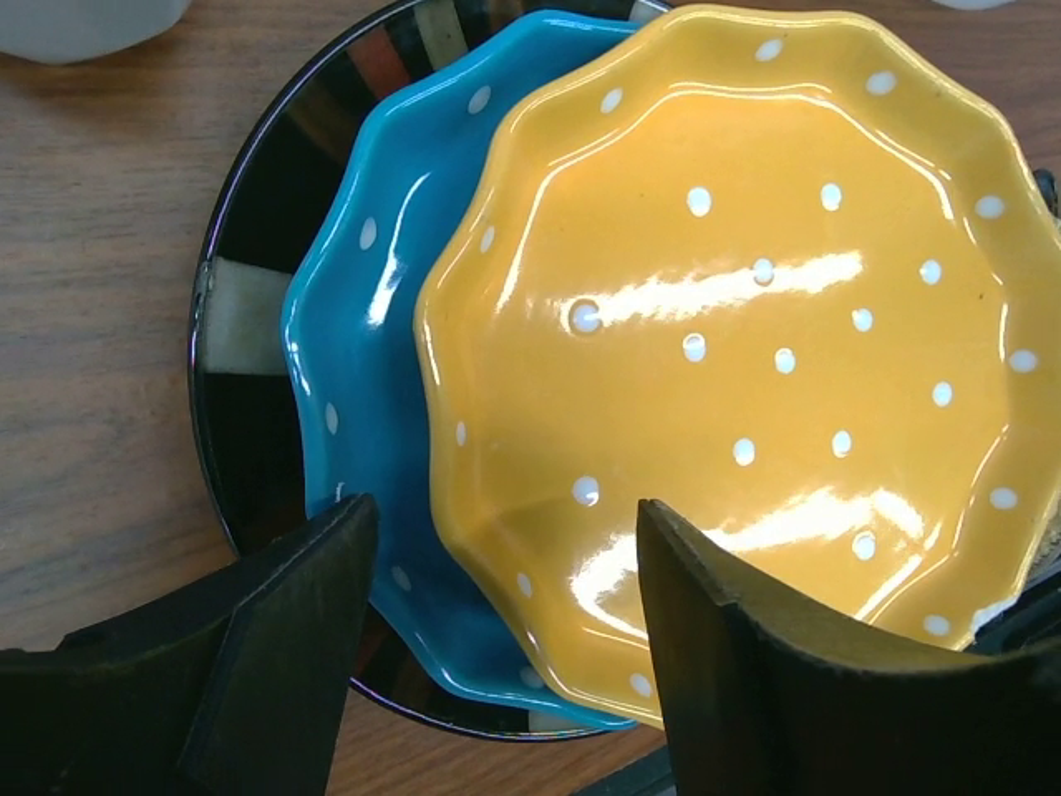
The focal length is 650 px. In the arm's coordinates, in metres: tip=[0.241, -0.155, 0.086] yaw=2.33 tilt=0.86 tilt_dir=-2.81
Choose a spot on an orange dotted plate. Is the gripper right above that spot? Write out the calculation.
Orange dotted plate: pixel (746, 281)
Going straight down, the gripper lands at: (486, 499)
Gap right in the picture ≈ 0.074 m
Gap up in the picture ≈ 0.056 m
Picture right, in the arm's axes = (cos(yaw), sin(yaw)) = (cos(2.33), sin(2.33)) = (-0.688, 0.725)
Picture up, in the arm's axes = (-sin(yaw), cos(yaw)) = (-0.725, -0.688)
Move = gap right × picture right + gap up × picture up = 0.074 × (-0.688, 0.725) + 0.056 × (-0.725, -0.688) = (-0.092, 0.015) m
Target = tip + move = (0.241, -0.155) + (-0.092, 0.015) = (0.149, -0.140) m
Length of the move = √((-0.092)² + 0.015²) = 0.093 m
Lined up (within 0.02 m)? 0.093 ≥ 0.02, so no
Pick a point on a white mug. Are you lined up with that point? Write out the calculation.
White mug: pixel (50, 32)
Going straight down, the gripper lands at: (486, 499)
Gap right in the picture ≈ -0.086 m
Gap up in the picture ≈ 0.100 m
Picture right, in the arm's axes = (cos(yaw), sin(yaw)) = (cos(2.33), sin(2.33)) = (-0.688, 0.725)
Picture up, in the arm's axes = (-sin(yaw), cos(yaw)) = (-0.725, -0.688)
Move = gap right × picture right + gap up × picture up = -0.086 × (-0.688, 0.725) + 0.100 × (-0.725, -0.688) = (-0.013, -0.131) m
Target = tip + move = (0.241, -0.155) + (-0.013, -0.131) = (0.228, -0.286) m
Length of the move = √((-0.013)² + (-0.131)²) = 0.132 m
Lined up (within 0.02 m)? 0.132 ≥ 0.02, so no
